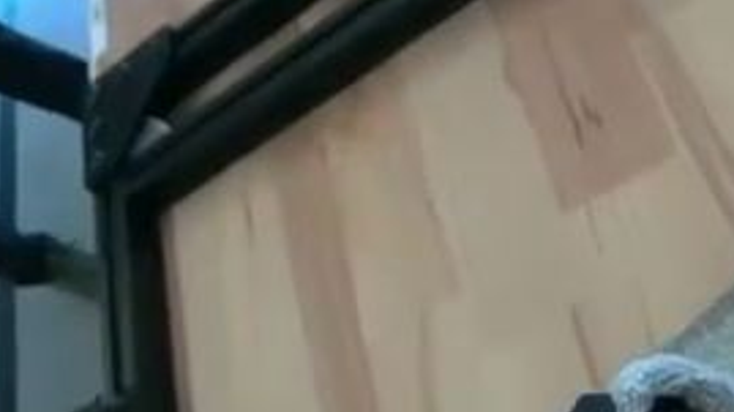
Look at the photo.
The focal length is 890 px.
<question>Estimate the camera's range to point (47, 252). Answer in mm.</question>
<answer>2081</answer>
<question>how far away is point (503, 25) from the camera in this shot
Answer in mm.</question>
<answer>340</answer>
<question>For this image, determine the depth of point (39, 271). Answer in mm.</question>
<answer>2048</answer>
<question>i need the depth for point (236, 151)
Answer in mm.</question>
<answer>407</answer>
<question>Depth reading at point (107, 192), in mm?</question>
<answer>432</answer>
<question>Checking: how far is point (39, 271) from point (527, 175), in mm?</question>
<answer>1897</answer>
<question>how far is point (503, 25) from point (658, 151) in real life
Answer in mm.</question>
<answer>91</answer>
